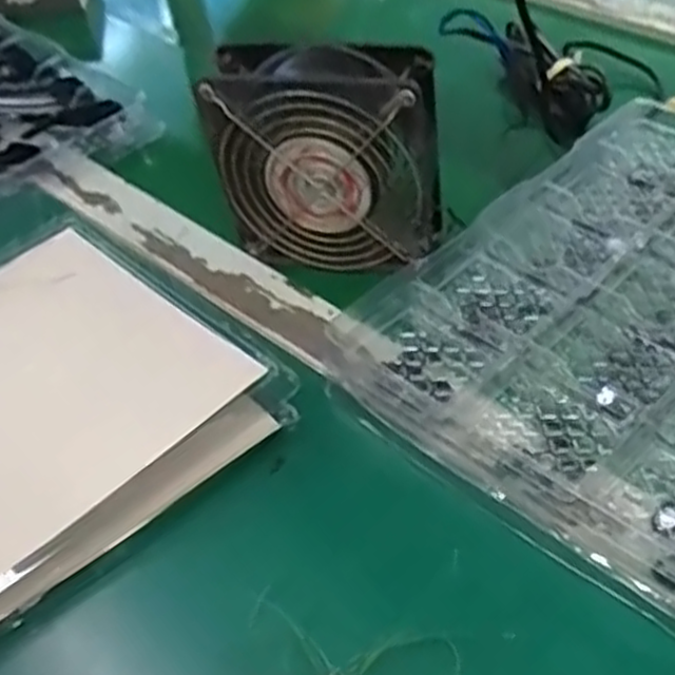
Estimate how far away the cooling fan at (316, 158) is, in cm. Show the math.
Opposite edges: (207, 144), (438, 144)
Actual size ≈ 12.9 cm
Apparent size = 438 − 207 = 231 px
Focal length ≈ 780 px
Distance from the camera = focal length × actual size / apparent size = 780 × 12.9 / 231 = 43.6 cm
